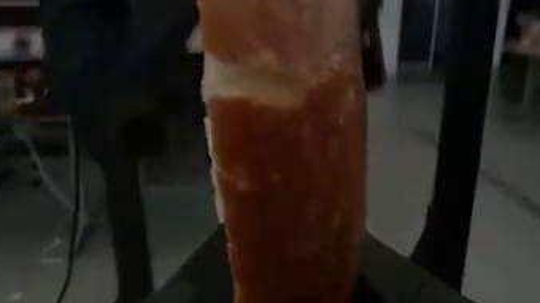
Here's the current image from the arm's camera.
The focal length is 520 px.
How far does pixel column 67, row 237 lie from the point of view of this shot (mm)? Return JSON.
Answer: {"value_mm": 2925}
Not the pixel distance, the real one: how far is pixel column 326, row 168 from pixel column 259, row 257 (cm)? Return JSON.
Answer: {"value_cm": 1.6}
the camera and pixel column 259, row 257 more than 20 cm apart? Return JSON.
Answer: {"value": false}
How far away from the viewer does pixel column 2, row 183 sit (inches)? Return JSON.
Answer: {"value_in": 143.5}
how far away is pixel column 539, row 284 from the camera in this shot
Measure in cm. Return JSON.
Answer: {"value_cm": 252.9}
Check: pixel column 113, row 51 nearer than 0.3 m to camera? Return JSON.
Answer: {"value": true}
